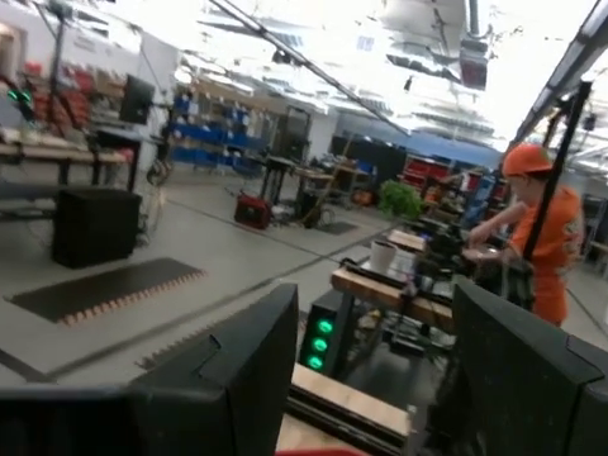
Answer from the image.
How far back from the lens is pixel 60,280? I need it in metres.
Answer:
3.137 m from the camera.
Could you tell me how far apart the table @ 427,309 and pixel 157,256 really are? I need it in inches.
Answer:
Around 117.5 in, point to point.
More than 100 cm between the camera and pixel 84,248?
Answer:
yes
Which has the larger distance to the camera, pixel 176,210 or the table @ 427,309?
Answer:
I'd go with pixel 176,210.
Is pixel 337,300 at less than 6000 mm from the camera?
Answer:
yes
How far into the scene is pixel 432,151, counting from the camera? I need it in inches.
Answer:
Depth: 223.9 in.
